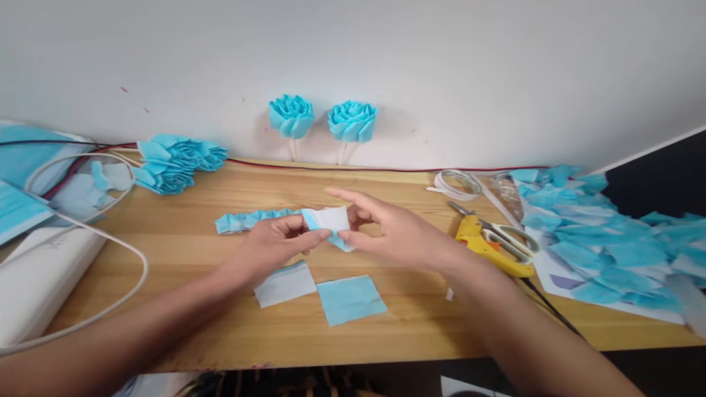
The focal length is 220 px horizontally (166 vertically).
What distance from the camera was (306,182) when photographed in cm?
39.7

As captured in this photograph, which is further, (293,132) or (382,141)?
(382,141)

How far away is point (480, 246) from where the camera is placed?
36.1 centimetres

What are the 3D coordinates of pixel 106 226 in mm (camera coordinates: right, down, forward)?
(-337, 49, 245)

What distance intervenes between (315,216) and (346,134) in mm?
167

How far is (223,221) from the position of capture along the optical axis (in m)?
0.285

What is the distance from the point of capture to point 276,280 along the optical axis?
0.253 meters

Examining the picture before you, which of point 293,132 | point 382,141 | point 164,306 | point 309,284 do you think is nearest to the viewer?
point 164,306

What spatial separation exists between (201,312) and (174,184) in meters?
0.242

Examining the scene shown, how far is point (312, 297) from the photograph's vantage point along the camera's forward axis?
0.254 m

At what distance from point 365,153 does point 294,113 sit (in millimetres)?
204

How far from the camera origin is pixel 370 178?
0.445 m

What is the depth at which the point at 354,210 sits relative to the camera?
24.0 cm

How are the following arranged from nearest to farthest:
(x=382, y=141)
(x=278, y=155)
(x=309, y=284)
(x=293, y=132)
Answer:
(x=309, y=284) < (x=293, y=132) < (x=278, y=155) < (x=382, y=141)

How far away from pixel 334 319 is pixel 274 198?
9.66 inches

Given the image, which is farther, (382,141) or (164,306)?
(382,141)

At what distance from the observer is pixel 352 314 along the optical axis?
0.833ft

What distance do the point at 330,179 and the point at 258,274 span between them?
0.274 m

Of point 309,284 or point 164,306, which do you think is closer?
point 164,306

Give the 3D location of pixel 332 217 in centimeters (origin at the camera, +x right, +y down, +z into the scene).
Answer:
(-2.2, 2.6, 22.4)

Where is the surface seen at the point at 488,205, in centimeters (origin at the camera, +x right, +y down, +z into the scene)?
(26.2, 1.9, 47.5)

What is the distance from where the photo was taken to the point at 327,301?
257 millimetres

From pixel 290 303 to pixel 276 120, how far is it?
0.308 meters
